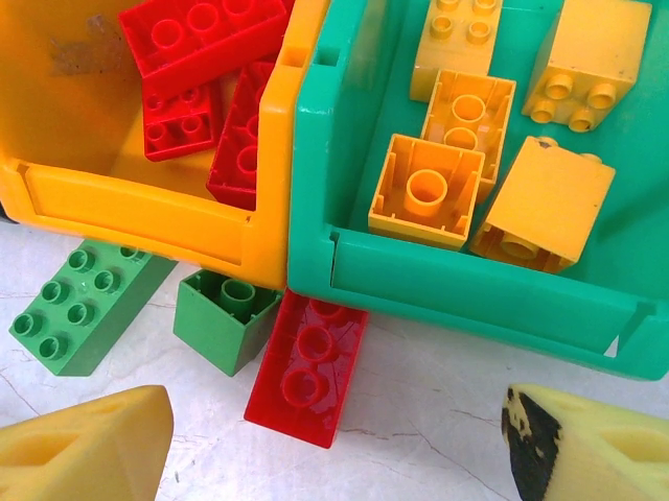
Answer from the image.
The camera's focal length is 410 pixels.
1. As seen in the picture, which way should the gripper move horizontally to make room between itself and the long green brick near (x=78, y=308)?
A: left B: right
B
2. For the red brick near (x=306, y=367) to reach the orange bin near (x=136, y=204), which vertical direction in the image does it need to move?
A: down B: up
B
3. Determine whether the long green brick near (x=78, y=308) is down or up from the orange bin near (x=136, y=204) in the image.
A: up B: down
B
